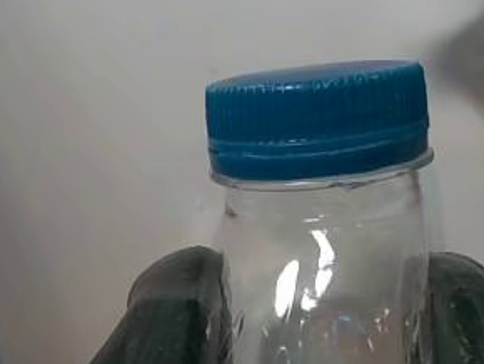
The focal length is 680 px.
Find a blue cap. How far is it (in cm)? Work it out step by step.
Pixel: (317, 117)
Endpoints: (207, 134), (427, 110)
Size in pixels = sqrt((427 - 207)**2 + (134 - 110)**2) = 221 px
Real size ~ 2.8 cm
Depth = focal length * real size / size in pixels = 680 * 2.8 / 221 = 8.6 cm
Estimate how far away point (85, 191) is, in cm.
11.2
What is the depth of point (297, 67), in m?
0.104
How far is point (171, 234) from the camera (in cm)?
11.5
